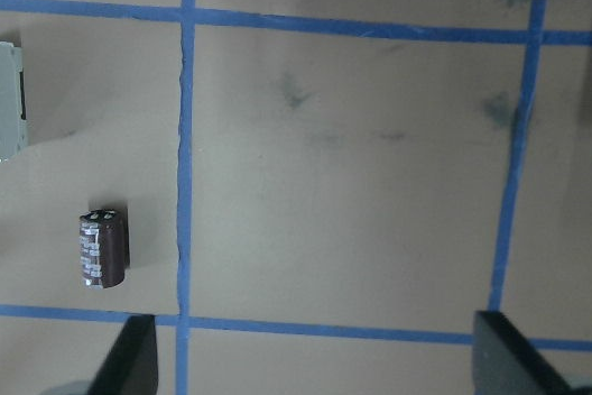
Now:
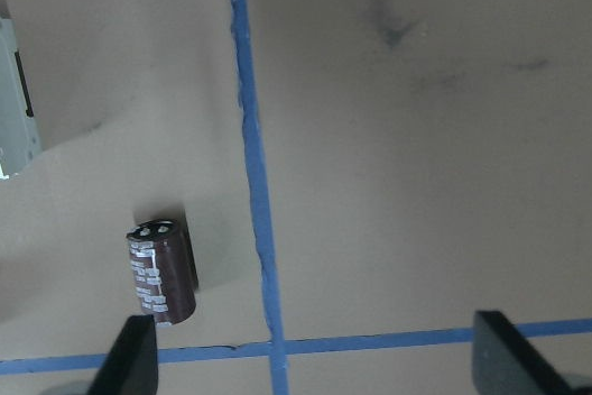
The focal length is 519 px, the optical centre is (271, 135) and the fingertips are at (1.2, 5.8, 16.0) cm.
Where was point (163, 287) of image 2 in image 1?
[101, 258]
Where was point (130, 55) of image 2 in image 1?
[104, 86]
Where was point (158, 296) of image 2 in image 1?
[96, 265]
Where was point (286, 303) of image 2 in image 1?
[194, 287]
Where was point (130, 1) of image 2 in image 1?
[110, 48]
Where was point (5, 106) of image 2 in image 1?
[7, 110]
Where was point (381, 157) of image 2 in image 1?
[277, 187]
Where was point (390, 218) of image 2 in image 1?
[279, 233]
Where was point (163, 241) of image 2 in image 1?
[106, 225]
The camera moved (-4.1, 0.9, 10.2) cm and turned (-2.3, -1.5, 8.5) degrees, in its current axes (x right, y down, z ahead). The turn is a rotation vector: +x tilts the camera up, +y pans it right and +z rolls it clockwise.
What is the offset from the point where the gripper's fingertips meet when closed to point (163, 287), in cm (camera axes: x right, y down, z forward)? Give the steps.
In image 1: (101, 258)
Lens distortion: small
Without the rotation = (101, 258) rotated by (2.3, 1.5, -8.5) degrees = (136, 258)
Parallax in y = 258 − 287 = -29 px
Pixels from centre = 258 − 135 = 123 px
Depth = (focal length × move down − pixels from centre × move ahead) ÷ parallax = (519 × 0.9 − 123 × 10.2) ÷ (-29) = (467.1 − 1254.6) ÷ (-29) = -787.5 ÷ (-29) = 27.2 cm
Right of the camera = (x − centre x) × depth ÷ focal length = (163 − 271) × 27.2 ÷ 519 = -5.7 cm
Down from the camera = (y − centre y) × depth ÷ focal length = (287 − 135) × 27.2 ÷ 519 = 8.0 cm
Offset = (right, down, depth) − fingertips = (-5.7, 8.0, 27.2) − (1.2, 5.8, 16.0) = (-6.9, 2.2, 11.2) cm
Between the fingers? no
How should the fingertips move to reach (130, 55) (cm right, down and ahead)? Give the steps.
In image 1: (104, 86)
Lens distortion: small
Without the rotation = (104, 86) rotated by (2.3, 1.5, -8.5) degrees = (111, 90)
Parallax in y = 90 − 55 = 35 px
Pixels from centre = 90 − 135 = -45 px
Depth = (focal length × move down − pixels from centre × move ahead) ÷ parallax = (519 × 0.9 − (-45) × 10.2) ÷ 35 = (467.1 − (-459)) ÷ 35 = 926.1 ÷ 35 = 26.5 cm
Right of the camera = (x − centre x) × depth ÷ focal length = (130 − 271) × 26.5 ÷ 519 = -7.2 cm
Down from the camera = (y − centre y) × depth ÷ focal length = (55 − 135) × 26.5 ÷ 519 = -4.1 cm
Offset = (right, down, depth) − fingertips = (-7.2, -4.1, 26.5) − (1.2, 5.8, 16.0) = (-8.4, -9.9, 10.5) cm
Between the fingers? no
